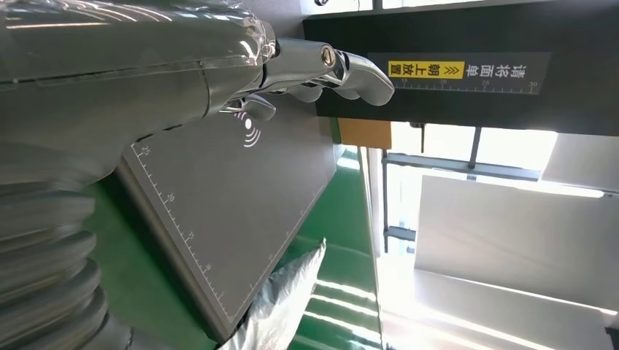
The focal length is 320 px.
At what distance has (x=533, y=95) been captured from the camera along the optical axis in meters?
0.332

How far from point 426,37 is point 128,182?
13.02 inches

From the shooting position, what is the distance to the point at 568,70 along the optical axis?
12.13 inches

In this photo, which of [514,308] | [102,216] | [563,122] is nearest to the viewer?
[102,216]

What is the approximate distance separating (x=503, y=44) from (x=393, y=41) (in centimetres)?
11.4

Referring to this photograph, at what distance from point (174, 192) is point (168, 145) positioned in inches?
1.56

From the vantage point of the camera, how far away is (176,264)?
281 mm

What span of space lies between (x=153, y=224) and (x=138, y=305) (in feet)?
0.282

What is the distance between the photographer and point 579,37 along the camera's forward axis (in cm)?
29.1

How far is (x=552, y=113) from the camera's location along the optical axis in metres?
0.334

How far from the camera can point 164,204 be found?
0.254 metres

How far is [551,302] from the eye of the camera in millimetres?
2826

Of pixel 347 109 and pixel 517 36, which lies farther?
pixel 347 109

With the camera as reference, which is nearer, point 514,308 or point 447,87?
point 447,87

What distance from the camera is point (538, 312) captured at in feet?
9.252

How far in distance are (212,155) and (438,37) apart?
27.3 centimetres

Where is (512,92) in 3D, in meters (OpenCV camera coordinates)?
(0.221, -0.088, 0.340)

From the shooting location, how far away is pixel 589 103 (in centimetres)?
31.5

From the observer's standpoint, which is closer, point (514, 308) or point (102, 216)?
point (102, 216)

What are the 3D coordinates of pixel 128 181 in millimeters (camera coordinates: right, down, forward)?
(-132, 7, 228)

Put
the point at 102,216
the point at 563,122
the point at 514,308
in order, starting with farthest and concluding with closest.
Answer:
1. the point at 514,308
2. the point at 563,122
3. the point at 102,216

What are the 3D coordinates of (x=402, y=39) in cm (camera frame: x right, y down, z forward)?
(10.7, -15.4, 36.3)

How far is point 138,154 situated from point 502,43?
1.167ft
